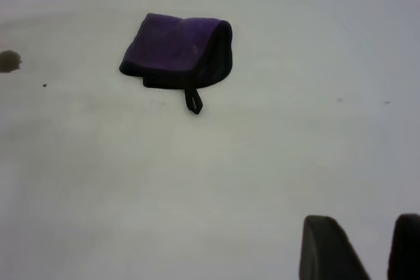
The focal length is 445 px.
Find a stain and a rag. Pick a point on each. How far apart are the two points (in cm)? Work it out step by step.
Stain: pixel (7, 61), depth ≈ 58.4 cm
Rag: pixel (176, 53), depth ≈ 57.9 cm
Gap in the image plane ≈ 22.1 cm
Depth gap = 58.4 - 57.9 = 0.5 cm
Straight-line distance = √(gap in the image plane² + depth gap²) = √(22.1² + 0.5²) = 22.1 cm
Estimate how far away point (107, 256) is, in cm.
45.9
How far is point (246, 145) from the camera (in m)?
0.523
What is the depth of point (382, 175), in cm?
50.2
